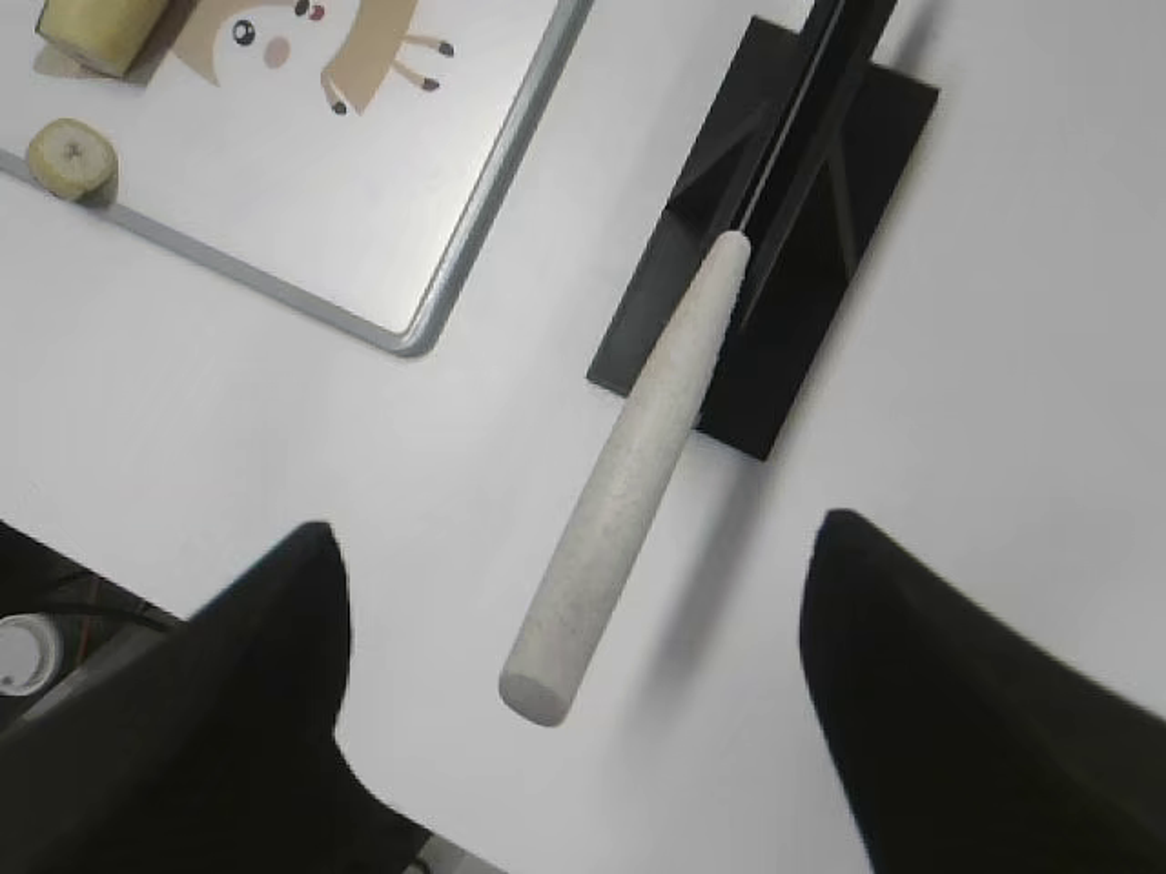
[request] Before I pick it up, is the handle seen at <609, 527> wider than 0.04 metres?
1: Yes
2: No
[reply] 2
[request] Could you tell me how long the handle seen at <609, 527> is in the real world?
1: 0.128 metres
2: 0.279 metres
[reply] 1
